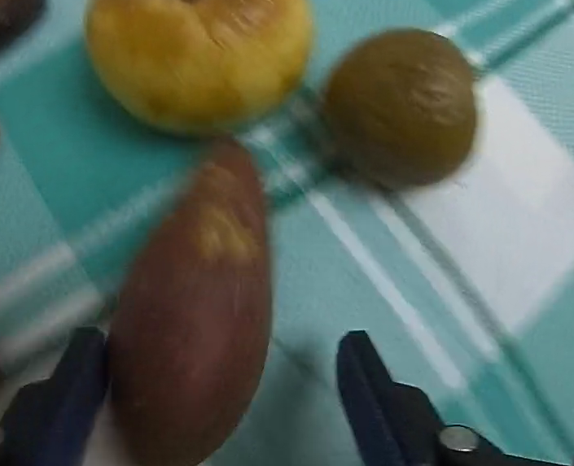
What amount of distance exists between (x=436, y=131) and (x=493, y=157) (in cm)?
5.3

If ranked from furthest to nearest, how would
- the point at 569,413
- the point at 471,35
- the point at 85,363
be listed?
the point at 471,35 → the point at 569,413 → the point at 85,363

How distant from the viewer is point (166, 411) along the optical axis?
0.333 feet

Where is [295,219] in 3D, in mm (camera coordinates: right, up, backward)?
(3, 4, -154)

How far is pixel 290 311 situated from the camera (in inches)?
5.73

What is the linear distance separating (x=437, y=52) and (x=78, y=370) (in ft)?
0.397

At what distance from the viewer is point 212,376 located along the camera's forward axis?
10.4 cm

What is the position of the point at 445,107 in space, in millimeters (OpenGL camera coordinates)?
(44, 33, -130)

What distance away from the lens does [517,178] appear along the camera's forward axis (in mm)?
170

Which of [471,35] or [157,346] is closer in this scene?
[157,346]

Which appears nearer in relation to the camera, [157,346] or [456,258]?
[157,346]

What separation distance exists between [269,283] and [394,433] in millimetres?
50

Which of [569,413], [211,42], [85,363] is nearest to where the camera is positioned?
[85,363]

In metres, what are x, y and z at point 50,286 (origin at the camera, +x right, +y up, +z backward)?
(-0.070, -0.017, -0.139)

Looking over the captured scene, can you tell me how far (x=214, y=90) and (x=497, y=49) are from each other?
5.21 inches

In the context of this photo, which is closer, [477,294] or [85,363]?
[85,363]

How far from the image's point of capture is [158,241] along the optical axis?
4.52 inches

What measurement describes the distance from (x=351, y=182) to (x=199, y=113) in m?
0.055

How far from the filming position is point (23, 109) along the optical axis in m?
0.155

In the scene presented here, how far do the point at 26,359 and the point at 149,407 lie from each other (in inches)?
2.18

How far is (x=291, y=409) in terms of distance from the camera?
0.449ft

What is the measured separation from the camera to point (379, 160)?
5.50 inches

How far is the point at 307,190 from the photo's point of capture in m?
0.158
